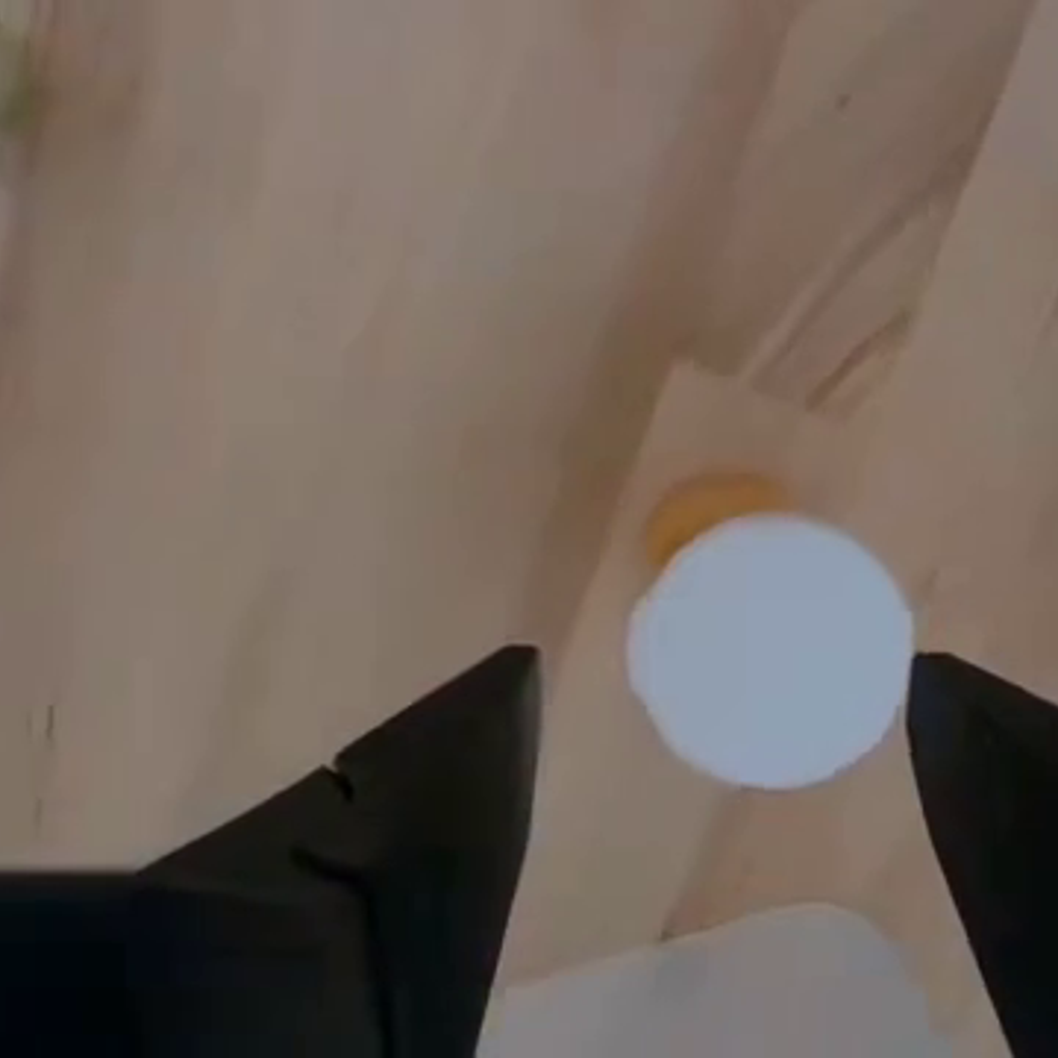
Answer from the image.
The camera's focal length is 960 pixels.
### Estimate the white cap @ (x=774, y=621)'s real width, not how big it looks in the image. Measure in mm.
I'd say 45 mm.

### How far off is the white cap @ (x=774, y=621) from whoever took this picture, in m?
0.153 m or so.

